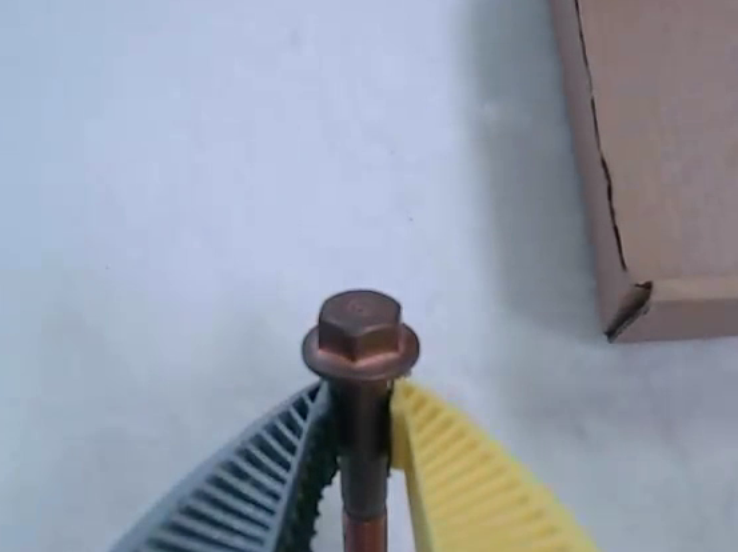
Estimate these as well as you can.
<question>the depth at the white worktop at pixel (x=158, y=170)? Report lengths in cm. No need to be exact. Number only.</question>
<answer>22</answer>
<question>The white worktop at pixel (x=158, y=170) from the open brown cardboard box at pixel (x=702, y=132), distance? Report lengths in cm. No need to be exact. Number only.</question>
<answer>19</answer>
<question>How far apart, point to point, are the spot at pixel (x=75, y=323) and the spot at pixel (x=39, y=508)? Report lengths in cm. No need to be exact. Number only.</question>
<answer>6</answer>
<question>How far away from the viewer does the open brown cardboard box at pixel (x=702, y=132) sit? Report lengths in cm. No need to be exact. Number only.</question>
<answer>19</answer>
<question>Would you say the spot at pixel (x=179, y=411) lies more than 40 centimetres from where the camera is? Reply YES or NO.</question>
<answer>NO</answer>
